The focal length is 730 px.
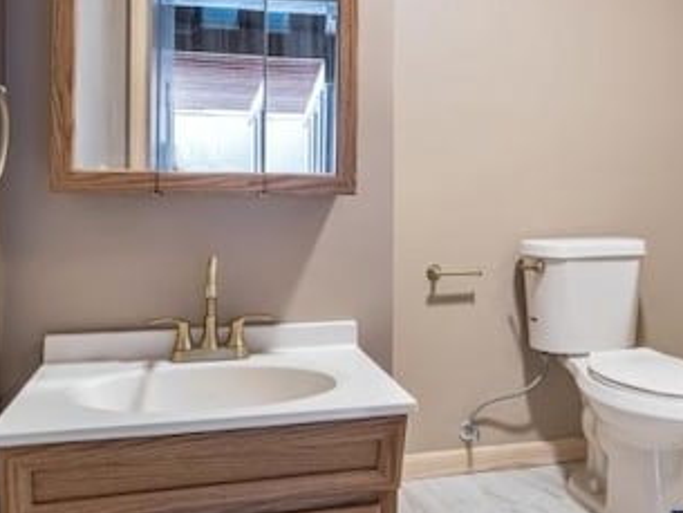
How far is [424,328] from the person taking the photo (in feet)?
8.11

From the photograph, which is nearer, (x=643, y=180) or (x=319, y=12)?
(x=319, y=12)

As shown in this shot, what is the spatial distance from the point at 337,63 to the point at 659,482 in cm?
147

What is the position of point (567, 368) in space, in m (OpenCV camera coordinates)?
(0.75, 0.37, 2.41)

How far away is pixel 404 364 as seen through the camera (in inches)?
97.2

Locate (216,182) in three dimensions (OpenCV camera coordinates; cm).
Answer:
(-26, -16, 156)

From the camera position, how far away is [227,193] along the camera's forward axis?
1593 millimetres

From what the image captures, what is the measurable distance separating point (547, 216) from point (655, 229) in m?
0.45

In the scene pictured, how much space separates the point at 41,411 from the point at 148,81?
2.27ft

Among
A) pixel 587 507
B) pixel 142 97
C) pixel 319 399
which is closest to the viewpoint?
pixel 319 399

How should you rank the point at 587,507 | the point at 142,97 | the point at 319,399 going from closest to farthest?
the point at 319,399 → the point at 142,97 → the point at 587,507

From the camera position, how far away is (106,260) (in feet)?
5.32

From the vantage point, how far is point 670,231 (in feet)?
8.66

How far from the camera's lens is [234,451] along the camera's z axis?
126 centimetres

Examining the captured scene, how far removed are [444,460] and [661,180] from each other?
50.6 inches

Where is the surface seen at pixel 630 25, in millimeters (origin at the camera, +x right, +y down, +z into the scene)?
(1060, -845, 2550)

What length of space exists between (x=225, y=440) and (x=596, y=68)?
6.43ft

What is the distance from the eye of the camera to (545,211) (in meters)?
2.52

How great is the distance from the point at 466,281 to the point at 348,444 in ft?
4.19

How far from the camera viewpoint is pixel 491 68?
2447 millimetres

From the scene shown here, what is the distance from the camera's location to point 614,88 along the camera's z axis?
2.56 meters

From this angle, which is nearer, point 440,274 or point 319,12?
point 319,12

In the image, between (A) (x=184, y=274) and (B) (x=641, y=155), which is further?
(B) (x=641, y=155)
